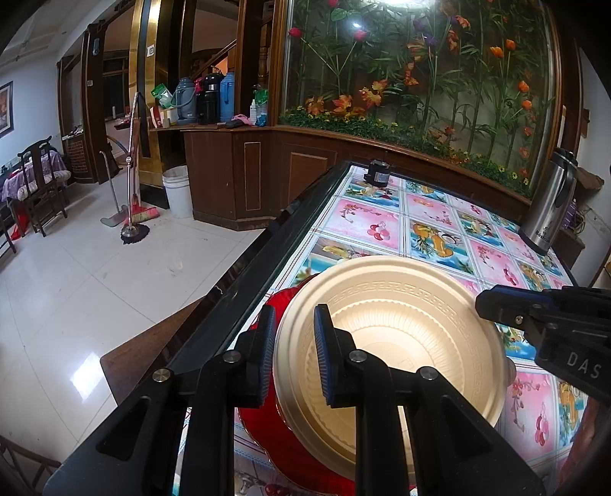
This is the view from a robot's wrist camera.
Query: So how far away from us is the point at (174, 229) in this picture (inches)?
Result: roughly 64.1 inches
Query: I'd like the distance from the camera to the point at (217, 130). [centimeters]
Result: roughly 125.6 centimeters
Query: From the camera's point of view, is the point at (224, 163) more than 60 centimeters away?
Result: yes
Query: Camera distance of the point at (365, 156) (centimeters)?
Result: roughly 121.8 centimeters
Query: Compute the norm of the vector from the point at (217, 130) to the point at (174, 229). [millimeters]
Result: roughly 815 millimeters
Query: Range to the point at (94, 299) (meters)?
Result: roughly 1.018 meters
